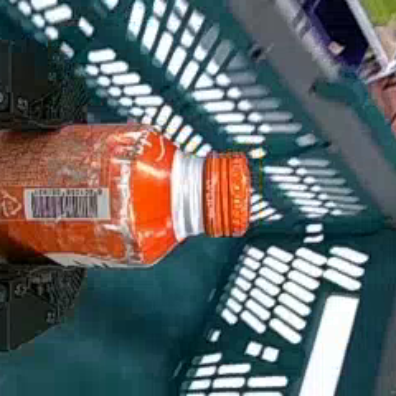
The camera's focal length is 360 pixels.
<question>Teleop here, how wide is the barcode at pixel (68, 203) so I can set the jaws (cm)?</question>
<answer>1.3 centimeters</answer>
<question>Judging from the image, how far is the orange bottle at pixel (28, 156) from the barcode at pixel (68, 203) (cm)?</question>
<answer>3.1 centimeters</answer>
